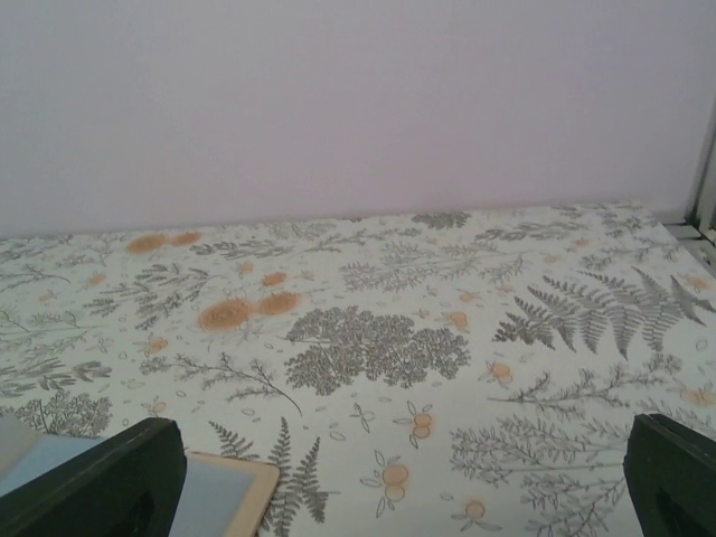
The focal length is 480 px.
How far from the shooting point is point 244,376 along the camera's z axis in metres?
0.316

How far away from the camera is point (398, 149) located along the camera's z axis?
46.6 cm

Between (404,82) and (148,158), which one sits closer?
(404,82)

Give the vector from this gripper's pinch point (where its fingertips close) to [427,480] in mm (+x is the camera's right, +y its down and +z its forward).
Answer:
(25, 70, 138)

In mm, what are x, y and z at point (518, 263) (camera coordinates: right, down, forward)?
(134, -4, 389)

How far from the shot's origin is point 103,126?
48.7 cm

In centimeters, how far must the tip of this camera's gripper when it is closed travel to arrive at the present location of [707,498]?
5.1

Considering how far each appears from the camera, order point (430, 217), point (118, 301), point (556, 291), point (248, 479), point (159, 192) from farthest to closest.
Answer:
1. point (159, 192)
2. point (430, 217)
3. point (118, 301)
4. point (556, 291)
5. point (248, 479)

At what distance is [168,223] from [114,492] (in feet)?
1.613

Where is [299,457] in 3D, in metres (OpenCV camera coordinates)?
(-0.031, 0.100, 0.256)

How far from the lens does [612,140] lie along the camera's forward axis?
43.6cm

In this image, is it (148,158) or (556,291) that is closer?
(556,291)

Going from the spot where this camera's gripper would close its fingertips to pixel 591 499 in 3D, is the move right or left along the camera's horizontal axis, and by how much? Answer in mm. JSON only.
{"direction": "right", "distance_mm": 98}

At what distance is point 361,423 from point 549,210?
306 millimetres

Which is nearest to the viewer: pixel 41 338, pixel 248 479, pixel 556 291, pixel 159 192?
pixel 248 479

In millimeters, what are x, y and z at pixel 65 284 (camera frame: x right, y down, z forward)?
(-263, 15, 454)

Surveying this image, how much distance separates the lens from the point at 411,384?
0.953 feet

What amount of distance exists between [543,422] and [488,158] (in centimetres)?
28.4

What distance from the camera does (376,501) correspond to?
8.97 inches

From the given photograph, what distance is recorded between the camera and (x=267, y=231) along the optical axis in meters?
0.499

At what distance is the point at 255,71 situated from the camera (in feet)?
1.451

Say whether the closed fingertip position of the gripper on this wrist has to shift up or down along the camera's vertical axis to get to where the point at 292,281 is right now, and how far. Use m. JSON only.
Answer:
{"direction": "up", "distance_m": 0.024}

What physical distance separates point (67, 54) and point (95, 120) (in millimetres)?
59

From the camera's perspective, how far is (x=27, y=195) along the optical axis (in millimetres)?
536

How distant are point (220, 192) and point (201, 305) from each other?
0.160 meters

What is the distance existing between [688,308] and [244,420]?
0.992 feet
